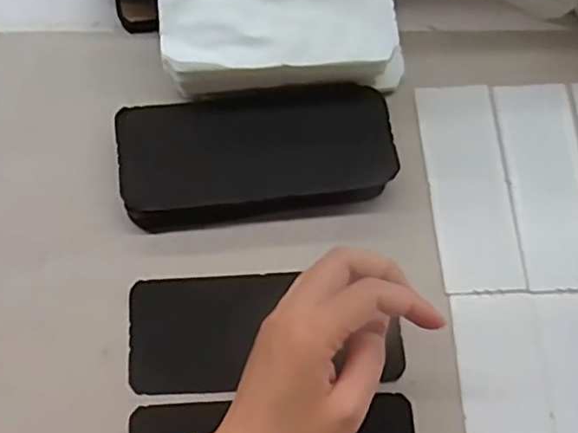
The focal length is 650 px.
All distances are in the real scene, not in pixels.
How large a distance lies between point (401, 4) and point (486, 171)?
0.478 ft

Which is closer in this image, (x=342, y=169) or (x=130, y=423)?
(x=130, y=423)

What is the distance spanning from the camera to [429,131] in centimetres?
45.1

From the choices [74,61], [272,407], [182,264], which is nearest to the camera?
[272,407]

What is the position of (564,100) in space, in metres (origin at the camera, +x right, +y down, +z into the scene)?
(0.191, -0.081, 0.459)

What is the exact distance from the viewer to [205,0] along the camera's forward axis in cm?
41.2

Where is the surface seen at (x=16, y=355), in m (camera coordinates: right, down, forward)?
(-0.164, 0.084, 0.388)

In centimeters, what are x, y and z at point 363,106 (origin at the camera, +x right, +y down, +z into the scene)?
(4.9, -7.3, 43.7)

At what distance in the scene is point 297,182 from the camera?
16.35 inches

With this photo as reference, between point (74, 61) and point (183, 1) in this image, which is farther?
point (74, 61)

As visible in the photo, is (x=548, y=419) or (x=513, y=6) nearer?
(x=548, y=419)

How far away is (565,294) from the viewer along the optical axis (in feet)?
1.35

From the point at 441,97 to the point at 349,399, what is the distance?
0.765ft

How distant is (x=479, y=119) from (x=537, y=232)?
0.09 metres

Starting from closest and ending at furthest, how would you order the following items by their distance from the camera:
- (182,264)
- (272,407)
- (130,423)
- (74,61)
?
(272,407) → (130,423) → (182,264) → (74,61)

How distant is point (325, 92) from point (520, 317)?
192 millimetres

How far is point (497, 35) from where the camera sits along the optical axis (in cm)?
48.6

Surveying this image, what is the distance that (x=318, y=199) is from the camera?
426 mm

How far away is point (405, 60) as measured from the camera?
1.530ft

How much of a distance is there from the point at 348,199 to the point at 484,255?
0.09 meters

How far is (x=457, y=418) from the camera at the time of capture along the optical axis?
38.5cm

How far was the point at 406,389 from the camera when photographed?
1.281 ft

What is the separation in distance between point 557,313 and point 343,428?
0.17m
